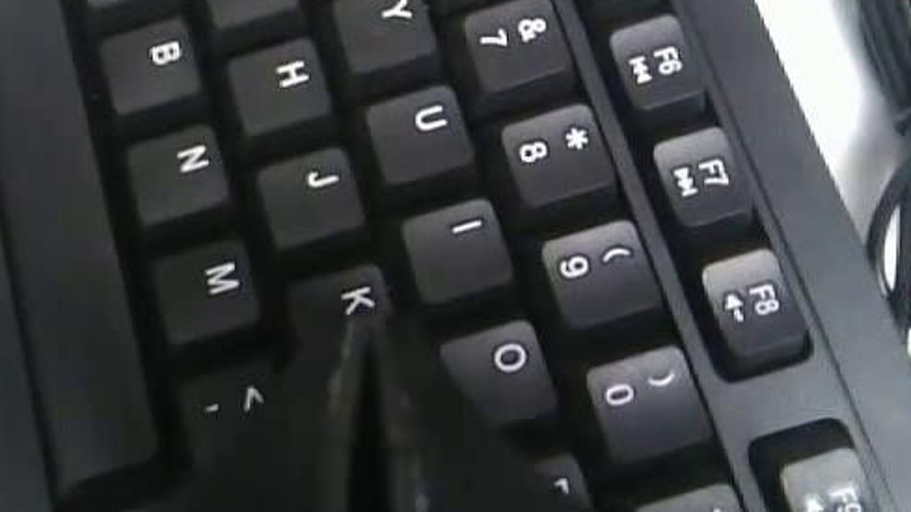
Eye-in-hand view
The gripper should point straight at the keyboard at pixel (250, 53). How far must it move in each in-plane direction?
0.7in to the left and 1.6in up should do it.
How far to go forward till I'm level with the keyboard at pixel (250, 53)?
Close to 1.7in.
